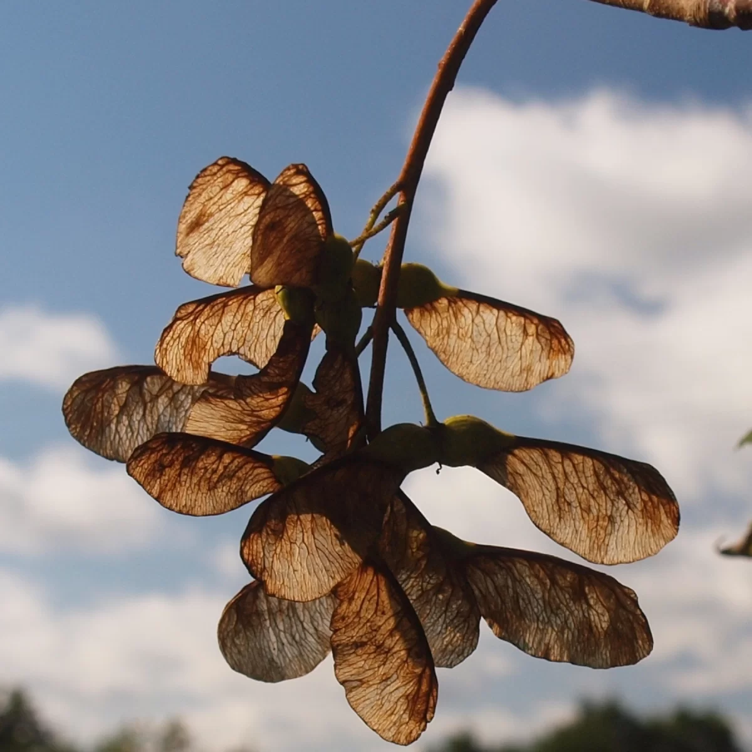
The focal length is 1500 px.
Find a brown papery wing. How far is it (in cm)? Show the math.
Location: (590, 499)
Endpoints: (490, 459), (675, 534)
Span in pixels = √((675 - 490)² + (534 - 459)²) = 200 px
Physical span ≈ 3.1 cm
Depth = focal length · physical span / span in pixels = 1500 · 3.1 / 200 = 23.2 cm
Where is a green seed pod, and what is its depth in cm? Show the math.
Location: (470, 440)
Endpoints: (440, 442), (515, 437)
Span in pixels = √((515 - 440)² + (442 - 437)²) = 75 px
Physical span ≈ 1.2 cm
Depth = focal length · physical span / span in pixels = 1500 · 1.2 / 75 = 24.0 cm
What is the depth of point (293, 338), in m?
0.218
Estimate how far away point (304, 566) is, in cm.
21.1
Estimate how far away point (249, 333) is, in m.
0.236
